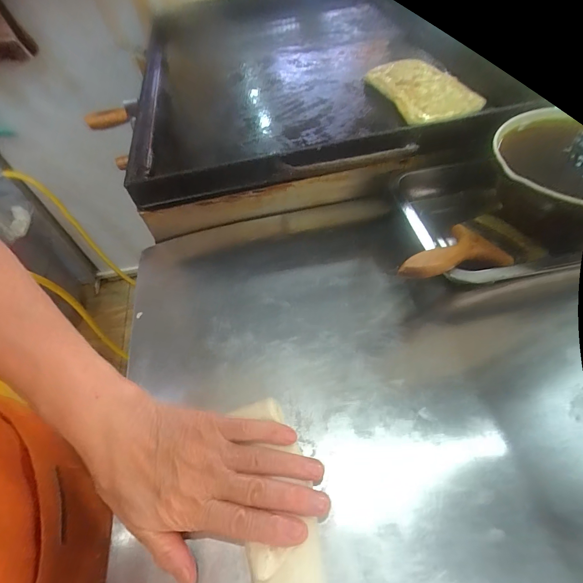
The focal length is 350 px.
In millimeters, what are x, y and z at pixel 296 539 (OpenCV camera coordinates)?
(3, 161, 225)

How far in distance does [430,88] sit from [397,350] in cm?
36.7

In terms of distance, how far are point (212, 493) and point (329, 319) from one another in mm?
186

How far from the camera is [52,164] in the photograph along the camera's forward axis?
1.085 m

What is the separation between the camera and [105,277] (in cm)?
147.3

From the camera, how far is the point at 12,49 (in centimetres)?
75.5

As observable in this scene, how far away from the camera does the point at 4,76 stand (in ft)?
2.895

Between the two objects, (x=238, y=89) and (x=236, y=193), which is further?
(x=238, y=89)

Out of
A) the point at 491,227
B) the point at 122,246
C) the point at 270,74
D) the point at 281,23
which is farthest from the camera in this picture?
the point at 122,246

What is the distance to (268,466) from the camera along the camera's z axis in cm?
25.3

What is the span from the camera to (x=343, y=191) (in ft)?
1.446

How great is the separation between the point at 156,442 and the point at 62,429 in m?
0.061

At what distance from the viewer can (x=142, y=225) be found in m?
1.226

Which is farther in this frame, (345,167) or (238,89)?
(238,89)

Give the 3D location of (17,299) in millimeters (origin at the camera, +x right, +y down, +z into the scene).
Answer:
(-180, 6, 227)

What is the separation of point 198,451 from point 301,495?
7.9 centimetres

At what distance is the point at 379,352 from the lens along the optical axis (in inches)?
12.84

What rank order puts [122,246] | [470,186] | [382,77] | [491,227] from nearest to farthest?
1. [491,227]
2. [470,186]
3. [382,77]
4. [122,246]

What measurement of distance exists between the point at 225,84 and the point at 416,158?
408 millimetres

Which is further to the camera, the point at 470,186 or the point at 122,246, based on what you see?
the point at 122,246

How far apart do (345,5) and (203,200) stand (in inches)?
19.54

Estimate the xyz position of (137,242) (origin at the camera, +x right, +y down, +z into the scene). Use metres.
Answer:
(-0.582, -0.186, 1.304)

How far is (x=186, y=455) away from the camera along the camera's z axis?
245 mm
